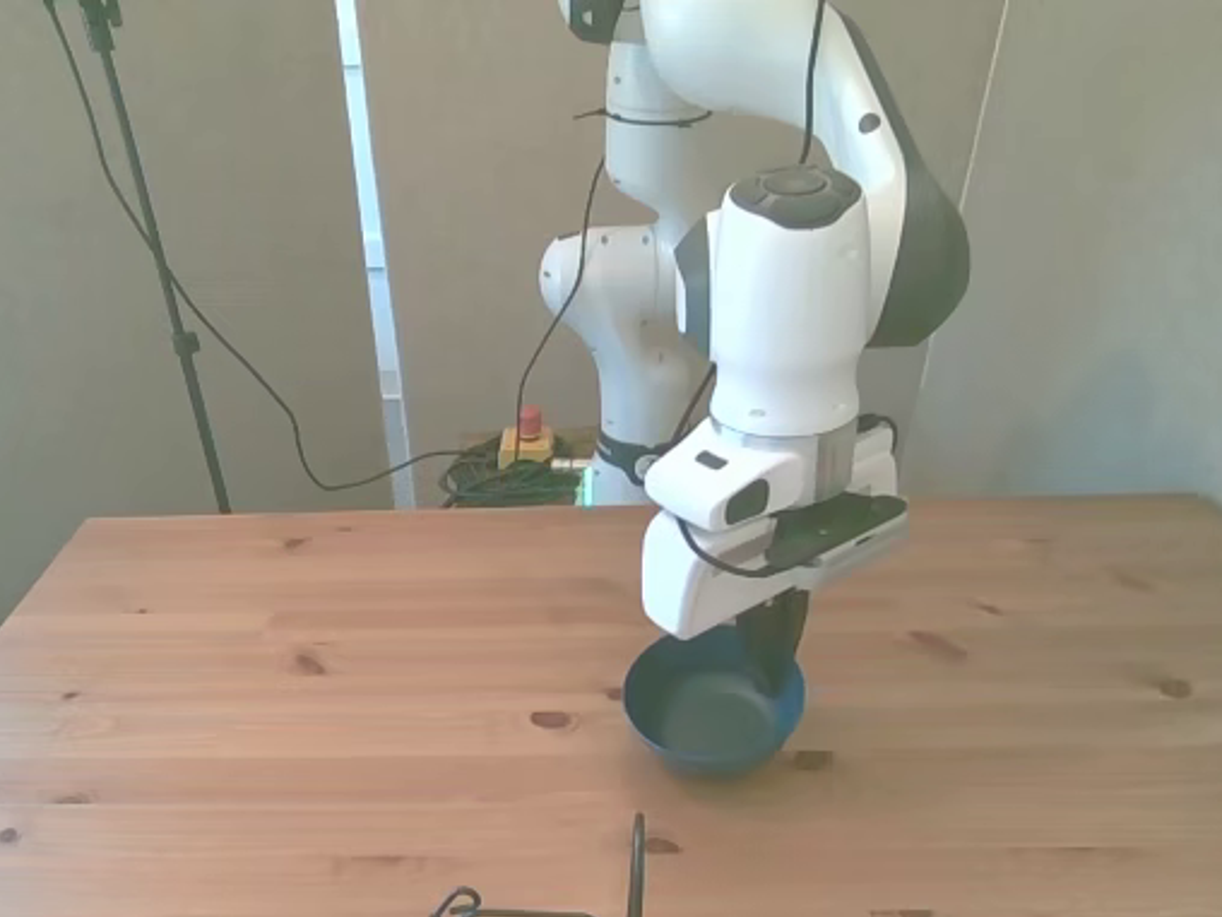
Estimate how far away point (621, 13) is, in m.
0.80
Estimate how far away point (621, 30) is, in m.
0.82
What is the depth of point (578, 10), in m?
0.80
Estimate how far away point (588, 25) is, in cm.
81.3
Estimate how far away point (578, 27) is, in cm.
82.0
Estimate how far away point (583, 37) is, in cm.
83.2
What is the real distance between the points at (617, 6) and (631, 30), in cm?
2.8
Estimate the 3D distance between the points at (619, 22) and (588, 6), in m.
0.03
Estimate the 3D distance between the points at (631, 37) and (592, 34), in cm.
3.5
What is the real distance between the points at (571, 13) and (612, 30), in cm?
3.8
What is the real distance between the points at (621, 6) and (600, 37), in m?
0.04
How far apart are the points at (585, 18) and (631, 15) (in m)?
0.04
